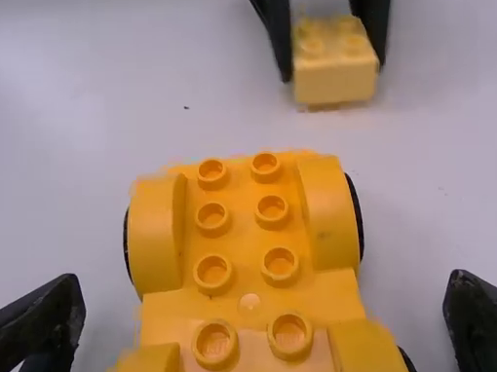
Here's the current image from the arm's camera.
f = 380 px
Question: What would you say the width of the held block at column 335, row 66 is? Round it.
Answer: around 3 centimetres

